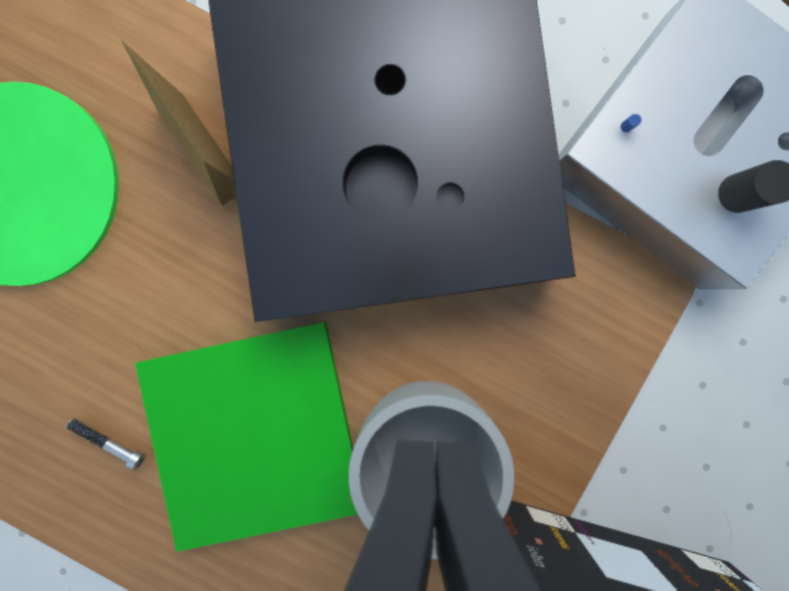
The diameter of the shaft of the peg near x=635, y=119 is 0.5 centimeters.
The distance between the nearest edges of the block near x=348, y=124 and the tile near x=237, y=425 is 0.5 centimeters.
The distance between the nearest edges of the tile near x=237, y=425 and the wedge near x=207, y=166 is 6.8 centimeters.
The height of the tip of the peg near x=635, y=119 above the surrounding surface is 0.8 centimeters.
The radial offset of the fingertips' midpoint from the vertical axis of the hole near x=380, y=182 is 9.2 centimeters.
